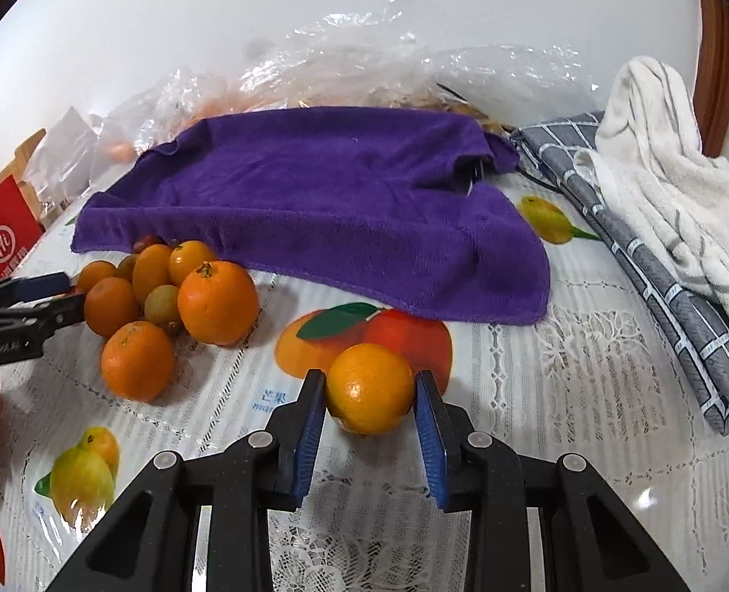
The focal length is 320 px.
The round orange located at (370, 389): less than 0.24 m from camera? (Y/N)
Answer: Y.
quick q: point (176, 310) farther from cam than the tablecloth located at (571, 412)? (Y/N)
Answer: Y.
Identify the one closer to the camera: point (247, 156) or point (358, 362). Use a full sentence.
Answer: Point (247, 156) and point (358, 362) differ in depth, and the closer of them is point (358, 362).
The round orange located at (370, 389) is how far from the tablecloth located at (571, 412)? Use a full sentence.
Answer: The 3D distance between the tablecloth located at (571, 412) and the round orange located at (370, 389) comes to 0.096 m.
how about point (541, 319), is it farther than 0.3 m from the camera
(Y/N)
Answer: N.
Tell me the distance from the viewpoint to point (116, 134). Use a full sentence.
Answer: The camera sees point (116, 134) at a depth of 0.333 m.
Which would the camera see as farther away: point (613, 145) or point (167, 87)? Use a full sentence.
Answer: Comparing how far point (613, 145) and point (167, 87) are from the camera, the farther is point (167, 87).
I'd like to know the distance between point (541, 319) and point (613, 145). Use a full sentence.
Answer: The distance of point (541, 319) from point (613, 145) is about 0.221 m.
